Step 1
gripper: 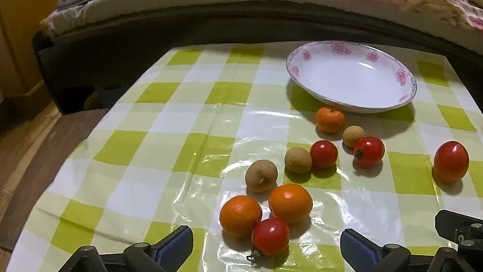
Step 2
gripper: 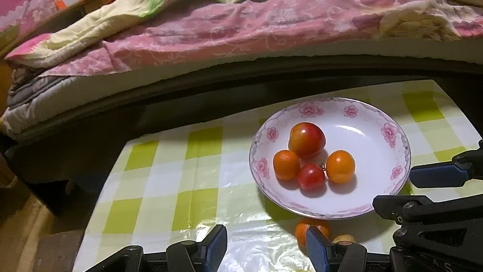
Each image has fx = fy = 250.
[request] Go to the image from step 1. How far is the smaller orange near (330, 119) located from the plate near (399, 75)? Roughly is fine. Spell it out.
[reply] Six inches.
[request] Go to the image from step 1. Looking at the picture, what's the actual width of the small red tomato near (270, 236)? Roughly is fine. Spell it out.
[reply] One inch.
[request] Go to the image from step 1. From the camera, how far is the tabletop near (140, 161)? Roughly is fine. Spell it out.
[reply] Ten inches.
